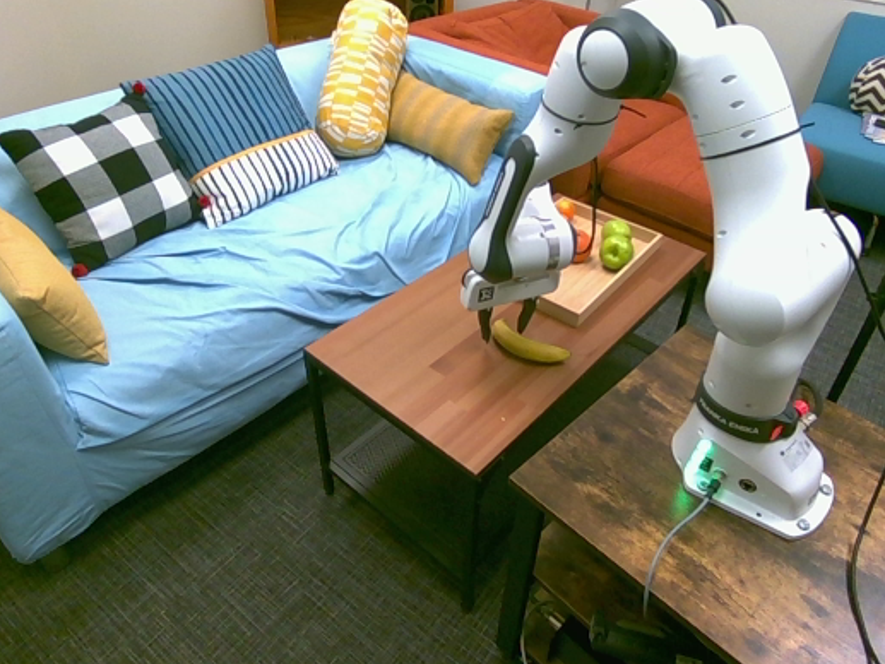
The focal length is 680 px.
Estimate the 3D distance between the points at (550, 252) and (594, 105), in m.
0.258
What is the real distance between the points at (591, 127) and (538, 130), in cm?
8.0
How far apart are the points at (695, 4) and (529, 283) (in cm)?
59.4
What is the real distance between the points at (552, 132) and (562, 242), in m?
0.204
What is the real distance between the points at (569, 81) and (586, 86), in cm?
2.7
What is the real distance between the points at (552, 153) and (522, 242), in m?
0.152
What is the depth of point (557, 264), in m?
1.111
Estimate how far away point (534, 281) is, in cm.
128.6
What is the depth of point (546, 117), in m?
0.978
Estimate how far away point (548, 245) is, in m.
1.089
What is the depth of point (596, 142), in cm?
97.0
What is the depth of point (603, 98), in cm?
92.3
